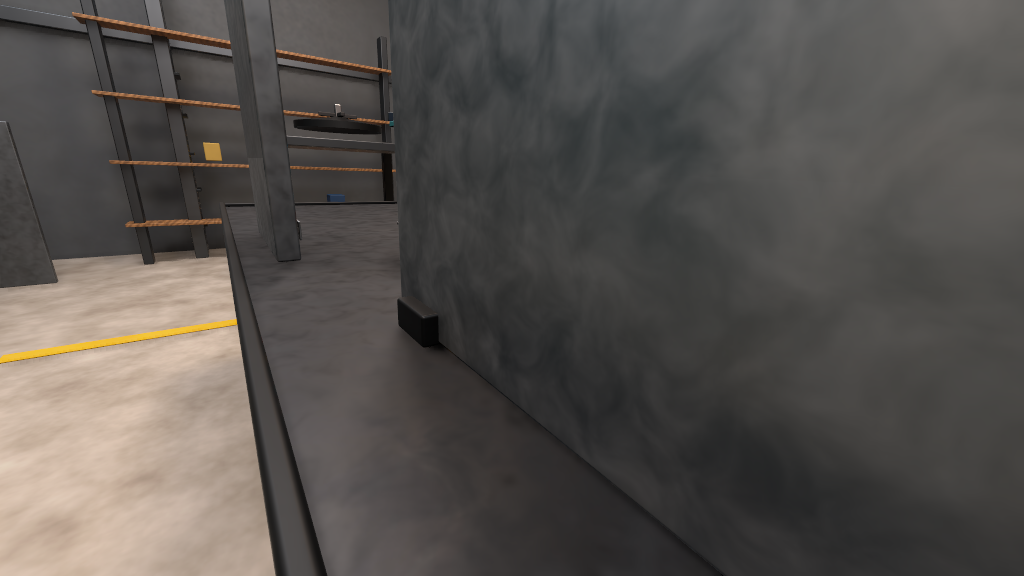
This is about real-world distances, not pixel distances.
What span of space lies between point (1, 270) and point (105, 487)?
3.414 m

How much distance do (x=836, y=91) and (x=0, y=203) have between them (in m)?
5.132

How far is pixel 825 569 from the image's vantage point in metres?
0.205

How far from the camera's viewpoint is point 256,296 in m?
0.744

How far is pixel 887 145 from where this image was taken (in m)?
0.164

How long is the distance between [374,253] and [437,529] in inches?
38.06

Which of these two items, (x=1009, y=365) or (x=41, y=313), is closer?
(x=1009, y=365)

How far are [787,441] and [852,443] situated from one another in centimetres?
2.9

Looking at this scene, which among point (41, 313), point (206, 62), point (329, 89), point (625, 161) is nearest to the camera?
point (625, 161)

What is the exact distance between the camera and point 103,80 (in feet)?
11.602

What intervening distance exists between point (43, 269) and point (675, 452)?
5.101 metres

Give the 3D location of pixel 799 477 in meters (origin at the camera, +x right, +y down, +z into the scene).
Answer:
(0.155, 0.102, 0.209)

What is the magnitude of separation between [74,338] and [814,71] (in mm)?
3615

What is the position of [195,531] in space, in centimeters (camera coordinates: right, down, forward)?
(-97.3, 74.8, 119.4)

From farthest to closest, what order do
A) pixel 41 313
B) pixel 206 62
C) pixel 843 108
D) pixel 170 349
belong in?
pixel 206 62 → pixel 41 313 → pixel 170 349 → pixel 843 108

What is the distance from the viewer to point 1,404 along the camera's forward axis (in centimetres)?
174.6

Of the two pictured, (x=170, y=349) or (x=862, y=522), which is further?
(x=170, y=349)

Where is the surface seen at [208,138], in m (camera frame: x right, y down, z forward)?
(-3.561, -1.754, 4.556)

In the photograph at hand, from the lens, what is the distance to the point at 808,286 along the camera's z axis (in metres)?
0.193

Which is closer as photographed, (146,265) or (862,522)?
(862,522)

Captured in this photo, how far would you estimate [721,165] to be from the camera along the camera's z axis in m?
0.218

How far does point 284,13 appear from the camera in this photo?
4670mm

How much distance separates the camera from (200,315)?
2813 mm
